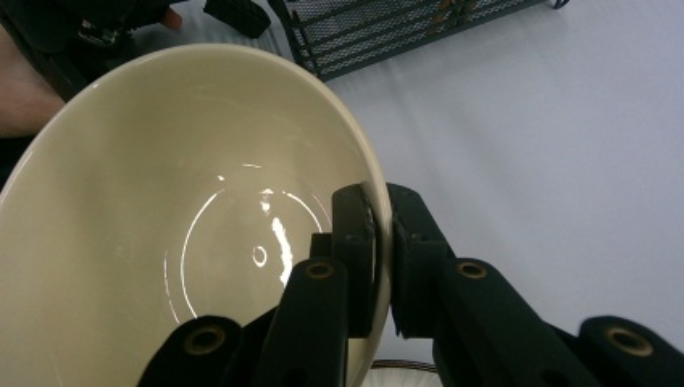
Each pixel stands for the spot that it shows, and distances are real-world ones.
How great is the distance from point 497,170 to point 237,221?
16.1 cm

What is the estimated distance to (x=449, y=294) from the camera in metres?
0.067

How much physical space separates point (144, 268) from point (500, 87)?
24.0cm

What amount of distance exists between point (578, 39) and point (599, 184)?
109 millimetres

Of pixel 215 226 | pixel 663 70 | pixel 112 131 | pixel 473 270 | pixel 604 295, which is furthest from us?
pixel 663 70

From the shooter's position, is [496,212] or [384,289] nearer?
[384,289]

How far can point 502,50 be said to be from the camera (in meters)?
0.247

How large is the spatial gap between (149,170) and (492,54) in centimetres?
23.0

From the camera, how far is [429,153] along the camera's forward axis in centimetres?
22.7

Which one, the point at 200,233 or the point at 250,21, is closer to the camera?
the point at 200,233

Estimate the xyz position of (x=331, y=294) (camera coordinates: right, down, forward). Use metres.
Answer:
(-0.002, 0.019, 0.065)

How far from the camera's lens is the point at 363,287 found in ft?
0.253

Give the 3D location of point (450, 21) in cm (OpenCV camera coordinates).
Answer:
(6.9, -10.7, 21.8)

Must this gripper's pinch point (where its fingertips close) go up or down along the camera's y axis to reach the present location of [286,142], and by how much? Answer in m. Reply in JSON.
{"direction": "up", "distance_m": 0.027}

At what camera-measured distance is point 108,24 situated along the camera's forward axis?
171mm

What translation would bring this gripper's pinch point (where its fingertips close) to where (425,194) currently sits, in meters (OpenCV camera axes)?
(0.044, -0.006, 0.107)

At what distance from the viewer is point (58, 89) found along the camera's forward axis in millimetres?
176

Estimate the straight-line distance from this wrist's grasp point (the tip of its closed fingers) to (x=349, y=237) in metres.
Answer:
0.035

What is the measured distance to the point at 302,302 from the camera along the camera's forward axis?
0.206 feet

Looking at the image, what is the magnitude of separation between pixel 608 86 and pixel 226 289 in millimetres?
274

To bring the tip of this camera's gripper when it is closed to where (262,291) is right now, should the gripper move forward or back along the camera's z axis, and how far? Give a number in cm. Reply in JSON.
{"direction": "forward", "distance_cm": 5.4}

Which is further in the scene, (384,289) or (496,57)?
(496,57)

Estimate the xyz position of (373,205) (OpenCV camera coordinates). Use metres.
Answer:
(0.008, 0.003, 0.090)

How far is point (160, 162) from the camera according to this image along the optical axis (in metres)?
0.150

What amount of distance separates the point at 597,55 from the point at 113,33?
301 millimetres

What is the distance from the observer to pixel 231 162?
0.163 meters

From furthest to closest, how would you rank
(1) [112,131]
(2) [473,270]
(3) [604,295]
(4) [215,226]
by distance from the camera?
(3) [604,295] > (4) [215,226] > (1) [112,131] > (2) [473,270]
